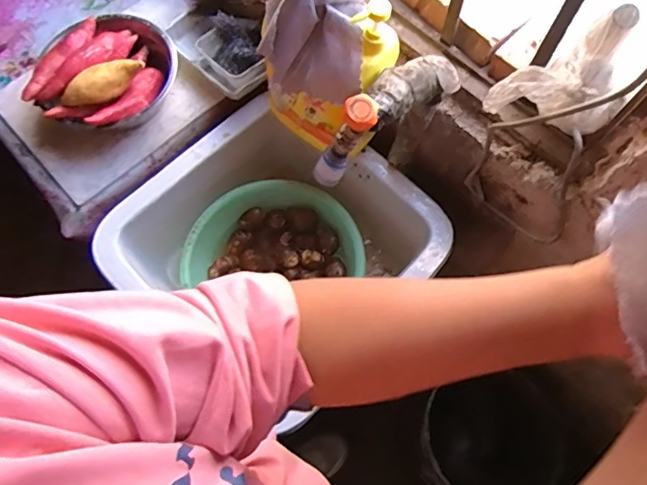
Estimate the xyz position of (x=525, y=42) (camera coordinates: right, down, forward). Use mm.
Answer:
(293, -291, 710)

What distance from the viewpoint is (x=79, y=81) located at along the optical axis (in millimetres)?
807

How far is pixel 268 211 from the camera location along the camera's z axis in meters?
0.970

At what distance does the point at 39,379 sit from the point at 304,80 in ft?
1.838

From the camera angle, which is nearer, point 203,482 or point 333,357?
point 203,482

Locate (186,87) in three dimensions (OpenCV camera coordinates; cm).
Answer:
(-24.6, -28.0, 91.5)

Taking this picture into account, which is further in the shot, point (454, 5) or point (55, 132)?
point (55, 132)

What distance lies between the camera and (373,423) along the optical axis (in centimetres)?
152.2

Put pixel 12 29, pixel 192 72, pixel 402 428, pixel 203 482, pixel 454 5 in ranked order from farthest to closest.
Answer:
pixel 402 428 > pixel 12 29 > pixel 192 72 > pixel 454 5 > pixel 203 482

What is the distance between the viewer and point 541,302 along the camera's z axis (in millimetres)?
308

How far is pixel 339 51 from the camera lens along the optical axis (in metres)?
0.652

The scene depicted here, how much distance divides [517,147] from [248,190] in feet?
1.572

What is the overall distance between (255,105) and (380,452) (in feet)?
3.515

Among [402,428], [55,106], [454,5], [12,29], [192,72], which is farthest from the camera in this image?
[402,428]

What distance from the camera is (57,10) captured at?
102.2 centimetres

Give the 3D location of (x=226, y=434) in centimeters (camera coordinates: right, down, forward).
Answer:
(-5.4, 10.7, 29.6)

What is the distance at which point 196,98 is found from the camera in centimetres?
91.6

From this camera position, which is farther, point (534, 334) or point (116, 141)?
point (116, 141)

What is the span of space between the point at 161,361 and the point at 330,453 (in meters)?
1.196

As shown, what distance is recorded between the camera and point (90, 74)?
0.804 metres

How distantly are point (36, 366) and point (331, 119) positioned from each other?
60.8 cm

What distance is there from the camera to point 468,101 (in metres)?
0.743

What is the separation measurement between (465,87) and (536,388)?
0.808 metres
